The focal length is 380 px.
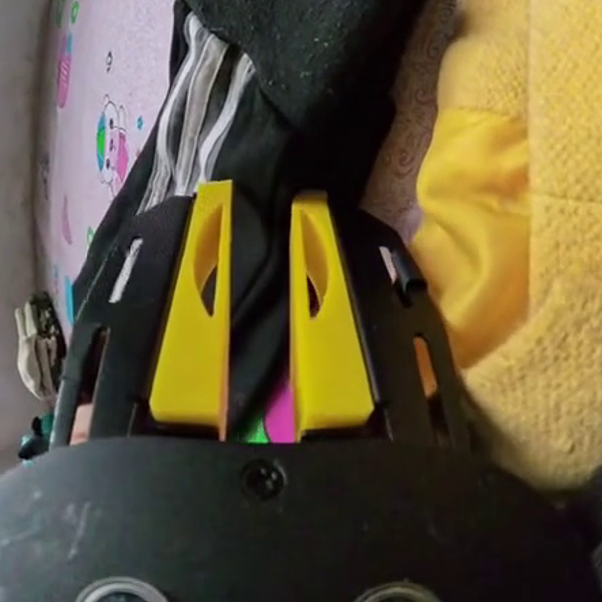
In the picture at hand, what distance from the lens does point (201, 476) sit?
2.07 inches

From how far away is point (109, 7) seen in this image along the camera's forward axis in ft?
1.066

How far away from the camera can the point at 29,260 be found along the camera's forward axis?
106.1 centimetres

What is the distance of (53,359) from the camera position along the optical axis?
88.2 centimetres

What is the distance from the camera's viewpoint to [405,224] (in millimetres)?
152

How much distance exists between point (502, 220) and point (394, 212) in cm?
6.5

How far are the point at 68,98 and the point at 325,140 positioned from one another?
0.614 m

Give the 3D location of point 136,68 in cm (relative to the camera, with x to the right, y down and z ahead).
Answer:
(-15.8, -21.3, 29.0)

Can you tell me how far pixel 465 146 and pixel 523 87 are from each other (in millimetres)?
23

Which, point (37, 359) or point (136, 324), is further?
point (37, 359)

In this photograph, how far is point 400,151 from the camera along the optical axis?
143 millimetres

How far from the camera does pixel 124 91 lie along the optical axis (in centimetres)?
32.0

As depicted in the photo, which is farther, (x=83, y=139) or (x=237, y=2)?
(x=83, y=139)

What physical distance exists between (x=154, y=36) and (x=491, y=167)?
308 millimetres

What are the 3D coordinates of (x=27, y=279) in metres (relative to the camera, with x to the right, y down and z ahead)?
(-0.924, -0.016, 1.103)

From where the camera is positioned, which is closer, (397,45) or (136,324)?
(136,324)

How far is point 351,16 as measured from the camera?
103 millimetres

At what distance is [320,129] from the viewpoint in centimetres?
13.1

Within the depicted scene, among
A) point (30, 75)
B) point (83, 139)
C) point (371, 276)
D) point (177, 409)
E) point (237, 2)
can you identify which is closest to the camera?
point (177, 409)

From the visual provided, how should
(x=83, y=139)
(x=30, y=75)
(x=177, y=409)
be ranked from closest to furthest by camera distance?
(x=177, y=409) < (x=83, y=139) < (x=30, y=75)

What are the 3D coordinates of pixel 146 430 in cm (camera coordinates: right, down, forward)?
(-2.6, 2.4, 6.3)

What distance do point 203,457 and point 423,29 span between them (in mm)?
152
